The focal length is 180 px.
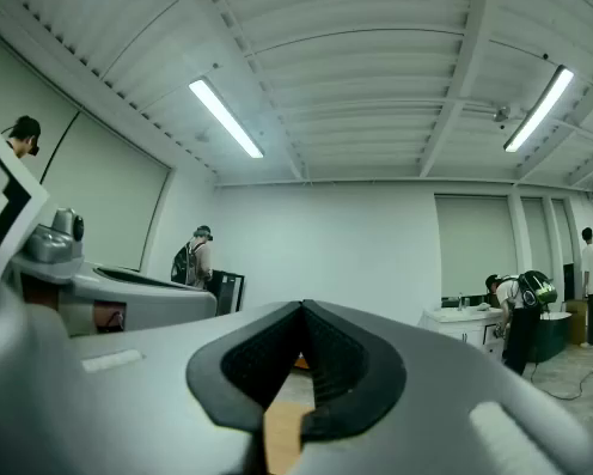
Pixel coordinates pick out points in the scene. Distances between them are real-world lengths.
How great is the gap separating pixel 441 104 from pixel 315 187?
2.095 m

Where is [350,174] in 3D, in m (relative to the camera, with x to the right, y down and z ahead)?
(0.823, -0.945, 2.544)

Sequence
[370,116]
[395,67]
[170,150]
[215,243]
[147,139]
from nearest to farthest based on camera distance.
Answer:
[395,67] < [370,116] < [147,139] < [170,150] < [215,243]

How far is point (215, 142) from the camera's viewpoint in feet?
7.811

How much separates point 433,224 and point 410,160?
37.84 inches

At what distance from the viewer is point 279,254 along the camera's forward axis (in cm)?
282.5

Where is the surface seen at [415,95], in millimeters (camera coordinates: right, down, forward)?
(1125, -1305, 1192)

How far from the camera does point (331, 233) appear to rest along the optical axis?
2636 millimetres

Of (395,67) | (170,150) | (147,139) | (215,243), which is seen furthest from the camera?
(215,243)

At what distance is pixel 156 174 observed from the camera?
2475mm

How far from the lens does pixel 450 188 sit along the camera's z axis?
7.151 ft

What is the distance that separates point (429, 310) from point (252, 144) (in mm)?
2958

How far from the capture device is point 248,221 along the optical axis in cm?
315.3

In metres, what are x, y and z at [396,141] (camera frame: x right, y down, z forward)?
(1.240, -1.157, 1.863)

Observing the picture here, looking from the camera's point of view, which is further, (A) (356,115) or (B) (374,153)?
(B) (374,153)

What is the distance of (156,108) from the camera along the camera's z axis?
1658mm

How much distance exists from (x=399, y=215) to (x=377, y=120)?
136.8 cm

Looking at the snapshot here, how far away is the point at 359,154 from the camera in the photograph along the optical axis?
2.258 metres

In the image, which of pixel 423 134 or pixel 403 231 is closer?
pixel 423 134

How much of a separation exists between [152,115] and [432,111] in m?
3.476

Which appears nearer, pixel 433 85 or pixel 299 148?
pixel 433 85

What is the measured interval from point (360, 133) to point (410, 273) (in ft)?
6.254

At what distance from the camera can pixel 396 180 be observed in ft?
8.136
